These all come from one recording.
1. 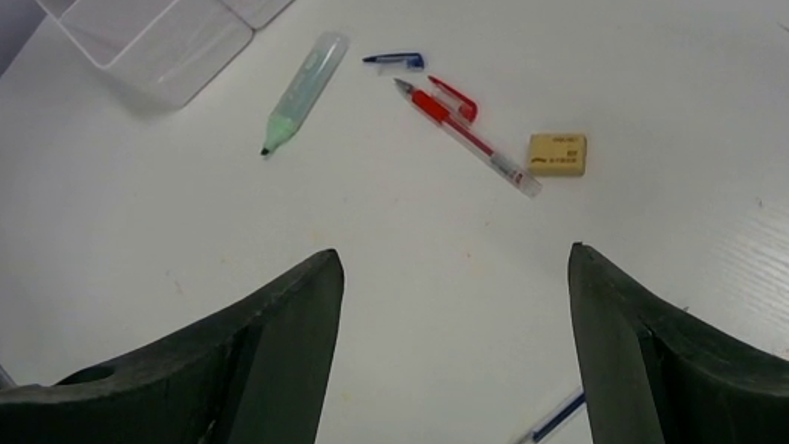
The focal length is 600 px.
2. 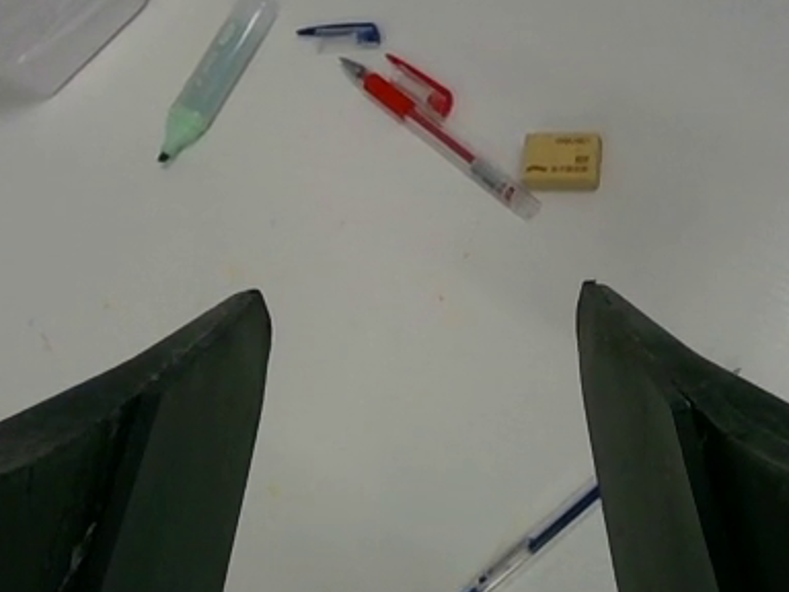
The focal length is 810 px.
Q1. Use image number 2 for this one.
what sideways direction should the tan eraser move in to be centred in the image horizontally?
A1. left

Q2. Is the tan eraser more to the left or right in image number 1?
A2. right

